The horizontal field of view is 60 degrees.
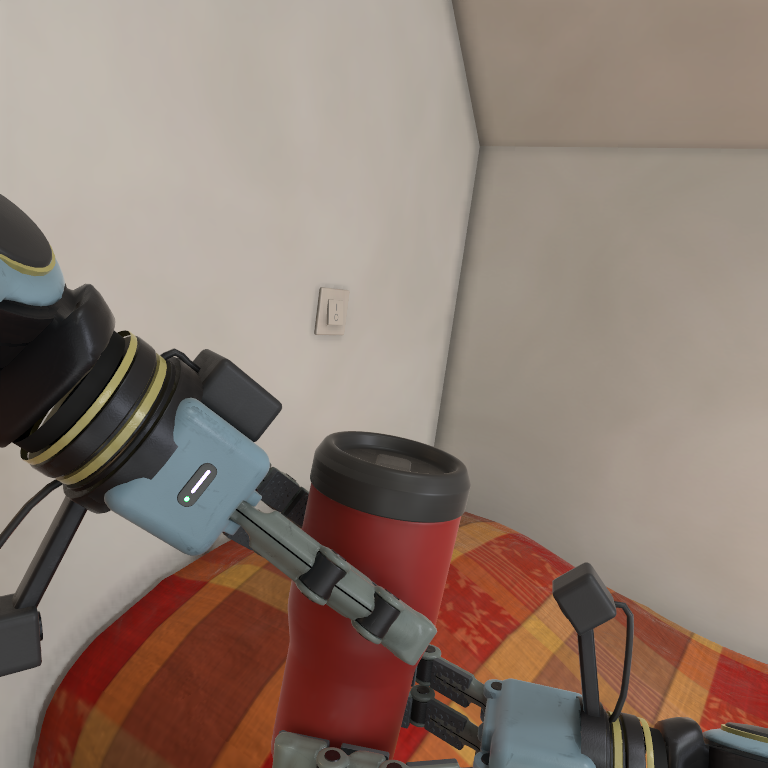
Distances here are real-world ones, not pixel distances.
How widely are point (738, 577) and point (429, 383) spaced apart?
695 millimetres

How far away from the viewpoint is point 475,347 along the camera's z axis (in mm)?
1467

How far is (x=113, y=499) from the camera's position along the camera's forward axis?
0.804 ft

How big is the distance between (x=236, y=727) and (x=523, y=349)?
3.110 feet

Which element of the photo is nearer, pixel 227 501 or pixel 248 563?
pixel 227 501

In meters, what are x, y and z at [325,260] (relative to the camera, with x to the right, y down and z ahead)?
(-0.095, -0.200, 1.076)

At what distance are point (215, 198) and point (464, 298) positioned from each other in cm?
73.1

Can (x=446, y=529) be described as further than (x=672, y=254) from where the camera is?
No

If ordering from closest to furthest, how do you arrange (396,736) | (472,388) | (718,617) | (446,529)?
(446,529), (396,736), (718,617), (472,388)

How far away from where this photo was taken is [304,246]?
40.42 inches

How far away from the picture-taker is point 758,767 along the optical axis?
30.1 centimetres

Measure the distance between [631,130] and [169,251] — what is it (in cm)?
89.8

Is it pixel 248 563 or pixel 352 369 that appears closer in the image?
pixel 248 563

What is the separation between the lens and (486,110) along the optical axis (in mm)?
1365

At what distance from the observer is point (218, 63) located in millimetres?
826

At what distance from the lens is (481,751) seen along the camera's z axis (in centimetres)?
33.1

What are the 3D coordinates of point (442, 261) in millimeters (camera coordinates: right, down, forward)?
(123, -258, 1399)

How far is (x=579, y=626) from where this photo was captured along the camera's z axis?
0.320 metres

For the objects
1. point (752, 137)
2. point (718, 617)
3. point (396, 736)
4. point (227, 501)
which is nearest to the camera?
point (227, 501)

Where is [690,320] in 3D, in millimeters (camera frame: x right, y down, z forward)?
(567, -117, 1229)

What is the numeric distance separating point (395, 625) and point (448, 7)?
1245 mm

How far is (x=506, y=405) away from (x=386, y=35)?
29.68 inches

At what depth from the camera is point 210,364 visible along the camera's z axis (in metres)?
0.280
